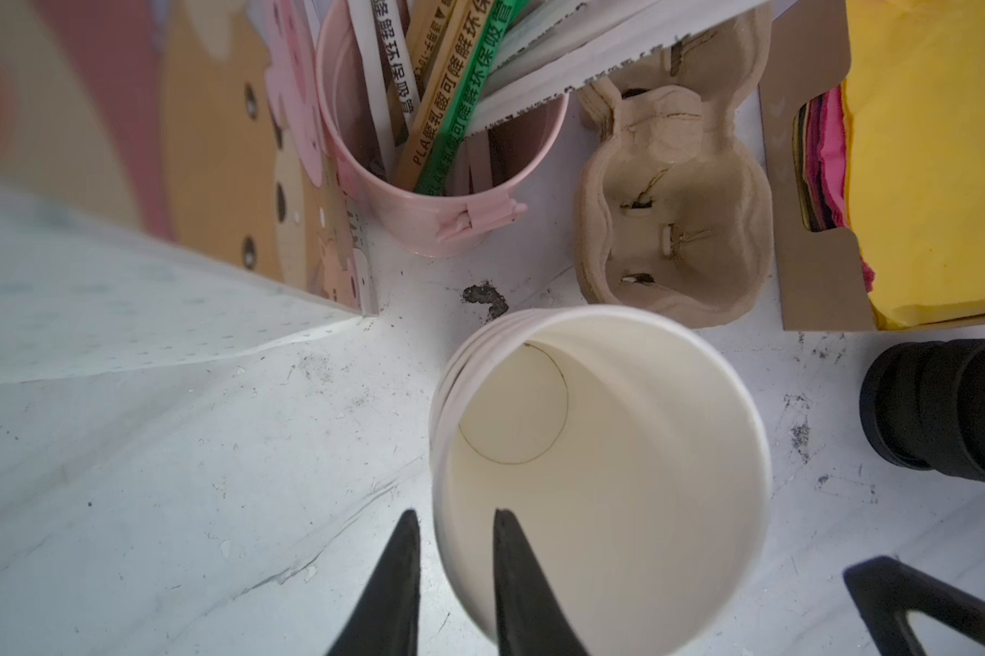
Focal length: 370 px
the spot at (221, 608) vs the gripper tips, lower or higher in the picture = lower
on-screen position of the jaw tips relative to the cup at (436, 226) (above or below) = below
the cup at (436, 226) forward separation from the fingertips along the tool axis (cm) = 11
